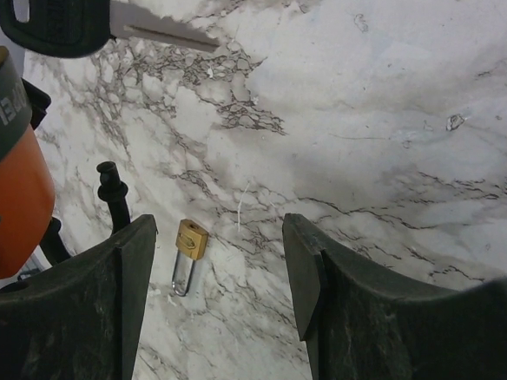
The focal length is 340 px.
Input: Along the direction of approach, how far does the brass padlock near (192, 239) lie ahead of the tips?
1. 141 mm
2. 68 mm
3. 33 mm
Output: 2. 68 mm
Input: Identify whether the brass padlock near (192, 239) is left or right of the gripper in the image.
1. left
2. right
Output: 1. left
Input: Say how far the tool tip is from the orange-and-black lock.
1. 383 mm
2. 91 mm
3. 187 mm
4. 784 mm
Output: 2. 91 mm
